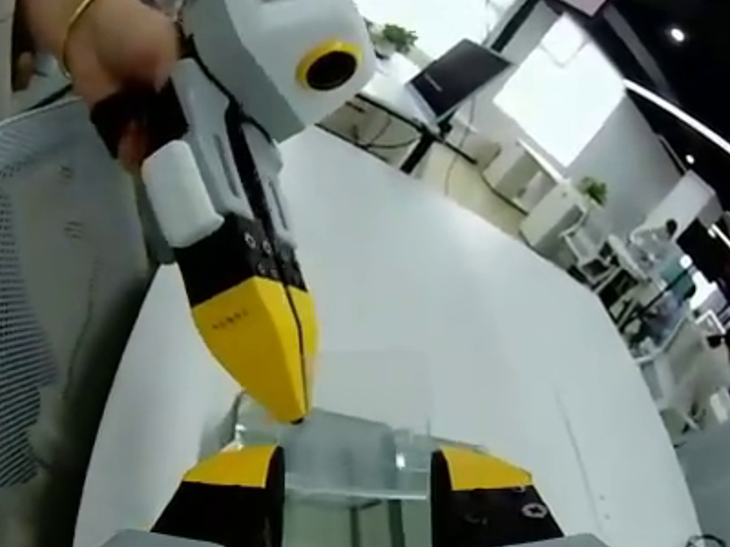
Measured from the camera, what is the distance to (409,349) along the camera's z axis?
421 mm

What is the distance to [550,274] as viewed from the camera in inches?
37.72

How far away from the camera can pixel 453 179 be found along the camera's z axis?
12.813ft

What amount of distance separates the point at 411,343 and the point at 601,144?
5.690m

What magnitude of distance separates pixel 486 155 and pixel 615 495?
194.55 inches

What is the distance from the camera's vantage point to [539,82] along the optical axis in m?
4.275

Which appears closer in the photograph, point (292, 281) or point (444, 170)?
point (292, 281)

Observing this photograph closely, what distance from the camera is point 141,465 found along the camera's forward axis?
0.191 meters

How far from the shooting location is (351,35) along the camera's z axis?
0.132 metres

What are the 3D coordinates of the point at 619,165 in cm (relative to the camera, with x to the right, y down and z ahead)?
(379.8, -162.8, 468.7)

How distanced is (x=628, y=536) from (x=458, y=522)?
1.974 feet

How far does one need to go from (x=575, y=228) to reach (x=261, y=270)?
3.811 metres

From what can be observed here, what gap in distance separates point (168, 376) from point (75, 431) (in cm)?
8.3

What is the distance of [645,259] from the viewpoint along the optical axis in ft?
10.955

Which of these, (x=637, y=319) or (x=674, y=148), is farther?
(x=674, y=148)

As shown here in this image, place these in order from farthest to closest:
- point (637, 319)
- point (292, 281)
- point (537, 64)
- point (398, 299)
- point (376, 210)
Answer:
1. point (537, 64)
2. point (637, 319)
3. point (376, 210)
4. point (398, 299)
5. point (292, 281)

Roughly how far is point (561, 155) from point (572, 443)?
5318 mm

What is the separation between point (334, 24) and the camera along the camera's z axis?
12.5 centimetres

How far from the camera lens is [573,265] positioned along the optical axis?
334.2 cm

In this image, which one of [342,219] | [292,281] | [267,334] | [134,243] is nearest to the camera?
[267,334]

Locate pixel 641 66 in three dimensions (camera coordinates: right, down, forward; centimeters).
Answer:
(378.8, -284.2, 369.4)

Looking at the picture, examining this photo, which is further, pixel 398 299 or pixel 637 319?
pixel 637 319

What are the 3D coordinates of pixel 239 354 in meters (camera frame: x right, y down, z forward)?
(-0.035, 0.023, 0.104)
